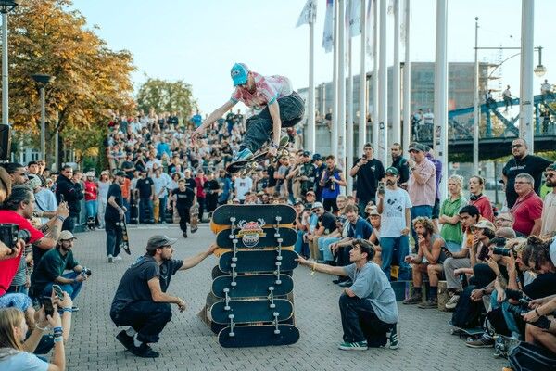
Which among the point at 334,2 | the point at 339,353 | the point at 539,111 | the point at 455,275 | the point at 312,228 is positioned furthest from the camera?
the point at 539,111

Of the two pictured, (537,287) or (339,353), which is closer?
(537,287)

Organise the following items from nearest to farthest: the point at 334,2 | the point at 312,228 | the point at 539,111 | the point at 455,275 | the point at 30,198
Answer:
the point at 30,198 → the point at 455,275 → the point at 312,228 → the point at 334,2 → the point at 539,111

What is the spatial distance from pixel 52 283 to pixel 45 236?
13.0 ft

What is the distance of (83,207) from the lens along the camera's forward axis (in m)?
28.9

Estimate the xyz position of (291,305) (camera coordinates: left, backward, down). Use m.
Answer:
(-0.19, -11.24, 1.72)

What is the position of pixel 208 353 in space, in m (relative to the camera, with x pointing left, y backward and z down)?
(0.92, -10.42, 2.24)

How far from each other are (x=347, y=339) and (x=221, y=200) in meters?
19.8

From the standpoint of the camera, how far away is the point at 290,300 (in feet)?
38.9

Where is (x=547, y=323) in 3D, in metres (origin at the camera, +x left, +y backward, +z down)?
(-2.82, -8.19, 1.44)

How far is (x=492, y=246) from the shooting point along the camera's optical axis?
32.9 ft

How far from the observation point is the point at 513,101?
4356cm

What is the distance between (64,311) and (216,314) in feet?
14.2

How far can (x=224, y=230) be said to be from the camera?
36.1ft

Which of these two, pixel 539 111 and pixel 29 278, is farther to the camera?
pixel 539 111

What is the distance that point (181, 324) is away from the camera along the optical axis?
12.5 m

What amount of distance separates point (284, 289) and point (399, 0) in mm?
18718

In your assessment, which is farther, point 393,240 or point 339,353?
point 393,240

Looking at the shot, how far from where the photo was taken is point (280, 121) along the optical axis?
31.9 feet

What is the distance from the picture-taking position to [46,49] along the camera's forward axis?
42188 mm

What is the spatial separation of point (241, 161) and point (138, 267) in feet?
6.63

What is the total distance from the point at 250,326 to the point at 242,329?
0.46ft

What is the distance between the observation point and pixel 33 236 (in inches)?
309
